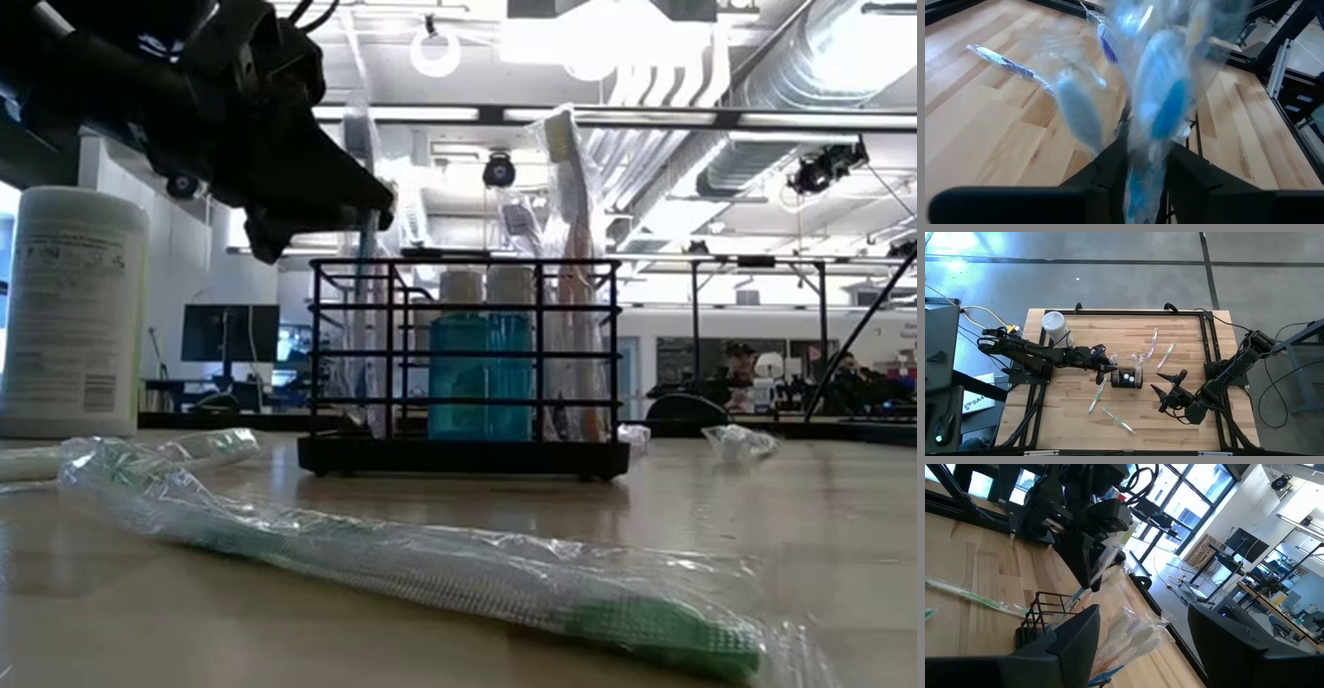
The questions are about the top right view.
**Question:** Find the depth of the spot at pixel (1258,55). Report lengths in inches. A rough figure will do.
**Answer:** 22in

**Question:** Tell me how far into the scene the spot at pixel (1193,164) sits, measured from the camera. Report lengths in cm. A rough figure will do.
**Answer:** 7cm

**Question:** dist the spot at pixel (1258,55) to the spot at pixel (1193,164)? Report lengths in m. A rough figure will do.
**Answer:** 0.63m

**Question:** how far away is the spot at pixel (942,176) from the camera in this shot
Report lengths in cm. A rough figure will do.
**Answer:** 20cm

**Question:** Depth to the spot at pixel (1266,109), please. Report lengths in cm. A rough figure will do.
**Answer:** 46cm

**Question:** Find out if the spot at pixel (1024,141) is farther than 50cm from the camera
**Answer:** no

